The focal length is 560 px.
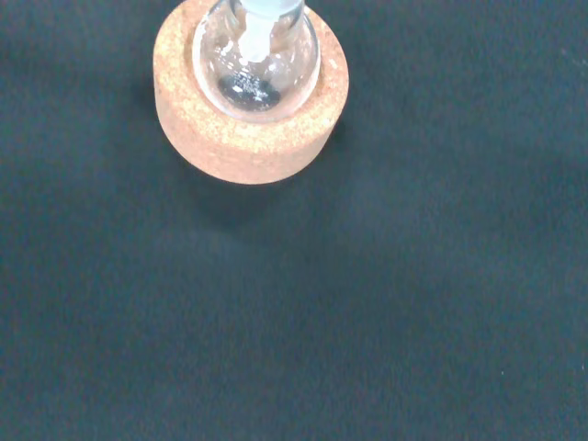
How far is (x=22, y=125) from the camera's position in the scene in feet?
0.741

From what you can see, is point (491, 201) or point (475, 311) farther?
point (491, 201)

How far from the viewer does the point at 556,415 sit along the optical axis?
0.759 ft

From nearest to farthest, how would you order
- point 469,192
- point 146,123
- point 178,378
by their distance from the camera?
point 178,378 < point 146,123 < point 469,192

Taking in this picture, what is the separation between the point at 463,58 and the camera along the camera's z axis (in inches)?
11.21

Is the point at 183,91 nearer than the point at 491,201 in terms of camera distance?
Yes

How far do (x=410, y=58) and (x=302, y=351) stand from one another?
154mm

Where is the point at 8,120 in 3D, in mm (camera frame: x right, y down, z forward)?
(-114, -40, 225)

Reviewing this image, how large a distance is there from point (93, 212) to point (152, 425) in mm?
83

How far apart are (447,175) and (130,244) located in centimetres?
14.4

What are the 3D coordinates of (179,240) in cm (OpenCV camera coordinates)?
(-4.7, 0.8, 22.4)

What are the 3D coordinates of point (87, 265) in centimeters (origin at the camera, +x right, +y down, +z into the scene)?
(-7.9, 1.7, 21.3)

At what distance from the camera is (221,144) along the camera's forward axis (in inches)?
8.34

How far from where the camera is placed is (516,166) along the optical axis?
26.9cm

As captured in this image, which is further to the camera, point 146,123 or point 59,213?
point 146,123

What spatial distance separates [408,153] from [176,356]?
0.445 ft

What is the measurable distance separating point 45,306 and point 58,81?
0.310 feet

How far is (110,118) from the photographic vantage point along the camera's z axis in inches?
9.25

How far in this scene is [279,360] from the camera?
0.708 ft

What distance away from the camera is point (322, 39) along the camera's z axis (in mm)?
238

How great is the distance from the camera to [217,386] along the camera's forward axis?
0.208 metres

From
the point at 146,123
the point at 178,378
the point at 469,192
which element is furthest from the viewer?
the point at 469,192

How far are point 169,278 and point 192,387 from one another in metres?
0.042
